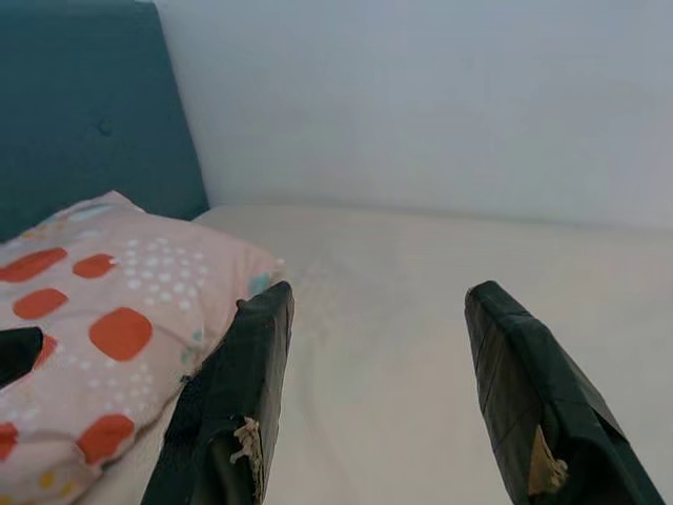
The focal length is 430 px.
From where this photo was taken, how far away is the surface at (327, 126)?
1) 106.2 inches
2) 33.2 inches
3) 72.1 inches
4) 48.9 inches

2

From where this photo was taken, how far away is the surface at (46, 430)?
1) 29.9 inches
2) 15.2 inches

2

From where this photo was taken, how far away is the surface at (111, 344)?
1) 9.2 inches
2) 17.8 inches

2

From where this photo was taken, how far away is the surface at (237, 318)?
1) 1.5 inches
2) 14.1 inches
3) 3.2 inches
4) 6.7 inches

3

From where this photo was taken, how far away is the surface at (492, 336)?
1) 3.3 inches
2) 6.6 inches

1

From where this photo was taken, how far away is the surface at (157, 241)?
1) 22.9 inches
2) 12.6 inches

1

